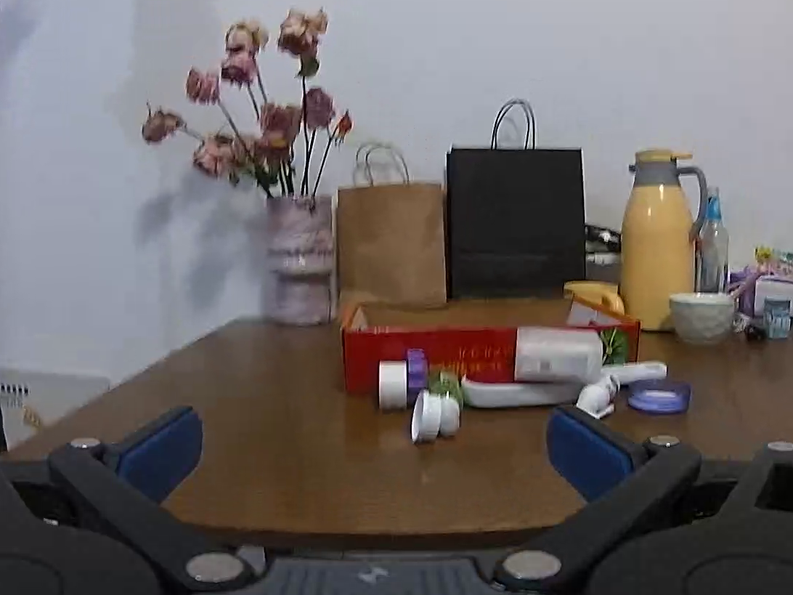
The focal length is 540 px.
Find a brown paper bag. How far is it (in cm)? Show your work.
Position in the image: (388, 229)
Edge pixels: (336, 227), (443, 224)
Size in pixels = sqrt((443 - 336)^2 + (227 - 224)^2) = 107 px
Physical size: about 21.0 cm
Depth = focal length * physical size / size in pixels = 540 * 21.0 / 107 = 106.0 cm
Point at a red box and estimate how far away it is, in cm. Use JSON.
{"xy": [465, 337], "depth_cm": 55.3}
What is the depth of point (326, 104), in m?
0.896
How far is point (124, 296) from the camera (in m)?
1.144
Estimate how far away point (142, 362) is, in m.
1.155
